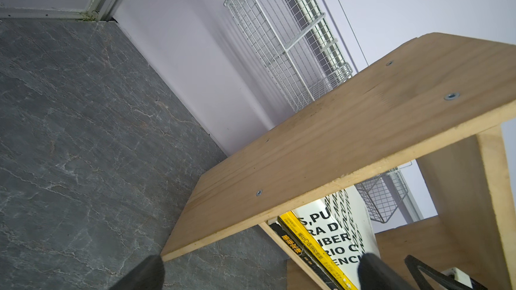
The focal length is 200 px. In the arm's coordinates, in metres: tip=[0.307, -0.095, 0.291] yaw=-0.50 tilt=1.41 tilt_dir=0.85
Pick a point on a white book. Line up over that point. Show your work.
White book: pixel (334, 218)
Where the gripper would land: below the image
Gap right in the image ≈ 0.150 m
Gap up in the image ≈ 0.093 m
Image right, in the arm's axes = (cos(yaw), sin(yaw)) = (cos(-0.50), sin(-0.50)) = (0.878, -0.479)
Image up, in the arm's axes = (-sin(yaw), cos(yaw)) = (0.479, 0.878)
Move = gap right · image right + gap up · image up = 0.150 · (0.878, -0.479) + 0.093 · (0.479, 0.878) = (0.176, 0.010) m
New position = tip + move = (0.307, -0.095) + (0.176, 0.010) = (0.483, -0.085) m
Distance to move = √(0.176² + 0.010²) = 0.176 m
Lined up to begin with (within 0.02 m)? 0.176 ≥ 0.02, so no
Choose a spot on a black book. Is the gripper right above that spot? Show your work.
Black book: pixel (287, 237)
Where the gripper would land: below the image
Gap right in the image ≈ 0.130 m
Gap up in the image ≈ 0.081 m
Image right, in the arm's axes = (cos(yaw), sin(yaw)) = (cos(-0.50), sin(-0.50)) = (0.878, -0.479)
Image up, in the arm's axes = (-sin(yaw), cos(yaw)) = (0.479, 0.878)
Move = gap right · image right + gap up · image up = 0.130 · (0.878, -0.479) + 0.081 · (0.479, 0.878) = (0.153, 0.009) m
New position = tip + move = (0.307, -0.095) + (0.153, 0.009) = (0.460, -0.086) m
Distance to move = √(0.153² + 0.009²) = 0.153 m
Lined up (within 0.02 m)? 0.153 ≥ 0.02, so no
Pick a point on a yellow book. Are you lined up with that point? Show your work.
Yellow book: pixel (289, 218)
Where the gripper would land: below the image
Gap right in the image ≈ 0.112 m
Gap up in the image ≈ 0.091 m
Image right, in the arm's axes = (cos(yaw), sin(yaw)) = (cos(-0.50), sin(-0.50)) = (0.878, -0.479)
Image up, in the arm's axes = (-sin(yaw), cos(yaw)) = (0.479, 0.878)
Move = gap right · image right + gap up · image up = 0.112 · (0.878, -0.479) + 0.091 · (0.479, 0.878) = (0.142, 0.026) m
New position = tip + move = (0.307, -0.095) + (0.142, 0.026) = (0.449, -0.069) m
Distance to move = √(0.142² + 0.026²) = 0.144 m
Lined up (within 0.02 m)? 0.144 ≥ 0.02, so no
